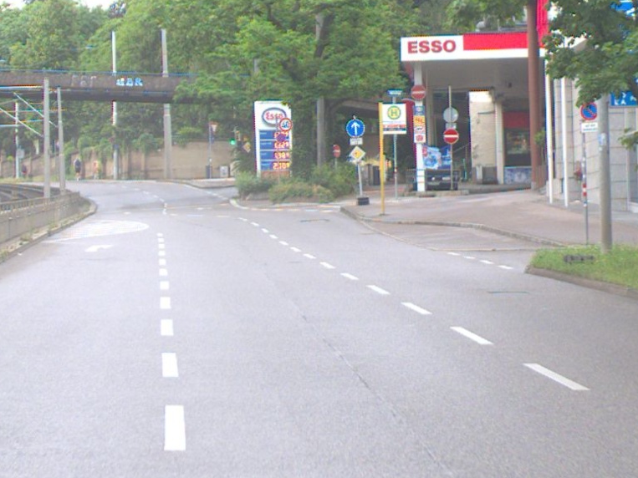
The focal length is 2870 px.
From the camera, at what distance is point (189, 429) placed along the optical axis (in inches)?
694

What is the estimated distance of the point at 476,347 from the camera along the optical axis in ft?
87.4

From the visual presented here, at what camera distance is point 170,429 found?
17.6 metres

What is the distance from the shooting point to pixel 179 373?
22.7 m

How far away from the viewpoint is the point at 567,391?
21.2 m
